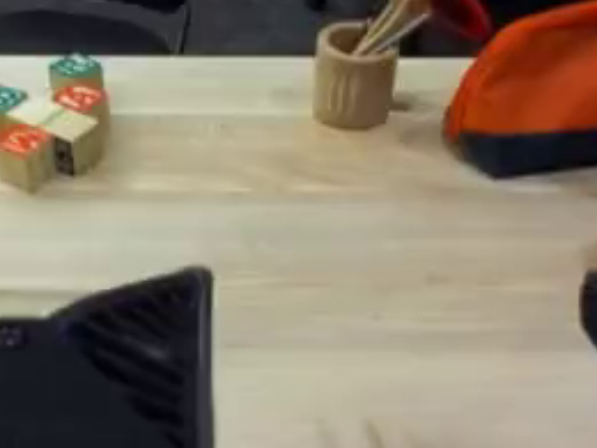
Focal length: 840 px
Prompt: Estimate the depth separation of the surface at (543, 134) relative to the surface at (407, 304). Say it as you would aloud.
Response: nine centimetres

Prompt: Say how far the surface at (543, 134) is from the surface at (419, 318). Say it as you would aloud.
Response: eighteen centimetres

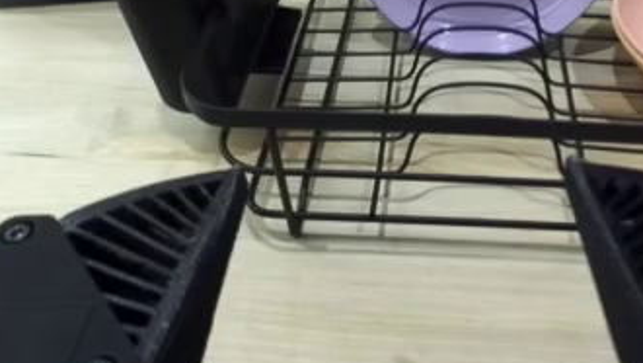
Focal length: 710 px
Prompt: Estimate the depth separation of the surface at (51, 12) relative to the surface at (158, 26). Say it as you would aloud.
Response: nineteen centimetres

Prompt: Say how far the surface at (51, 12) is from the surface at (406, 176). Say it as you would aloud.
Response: thirty-three centimetres

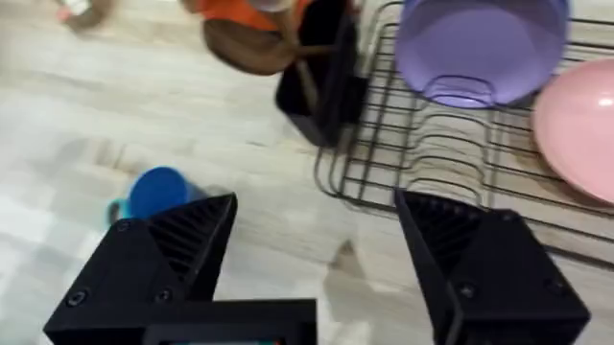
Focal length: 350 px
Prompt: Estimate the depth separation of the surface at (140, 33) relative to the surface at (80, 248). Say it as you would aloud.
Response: eleven centimetres

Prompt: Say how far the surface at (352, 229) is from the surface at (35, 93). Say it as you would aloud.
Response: sixty-one centimetres

